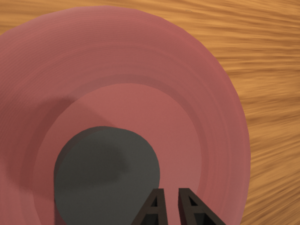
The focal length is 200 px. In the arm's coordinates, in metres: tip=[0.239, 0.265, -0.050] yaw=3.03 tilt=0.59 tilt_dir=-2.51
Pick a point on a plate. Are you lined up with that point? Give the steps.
Plate: pixel (119, 89)
Where the gripper would land: (152, 184)
Error right in the picture ~ -0.010 m
Error up in the picture ~ 0.054 m
Picture right, in the arm's axes = (cos(yaw), sin(yaw)) = (cos(3.03), sin(3.03)) = (-0.994, 0.111)
Picture up, in the arm's axes = (-sin(yaw), cos(yaw)) = (-0.111, -0.994)
Move = error right * picture right + error up * picture up = -0.010 * (-0.994, 0.111) + 0.054 * (-0.111, -0.994) = (0.004, -0.055) m
New position = tip + move = (0.239, 0.265) + (0.004, -0.055) = (0.243, 0.210) m
Length of the move = sqrt(0.004**2 + (-0.055)**2) = 0.055 m
Lined up (within 0.02 m)? 0.055 >= 0.02, so no
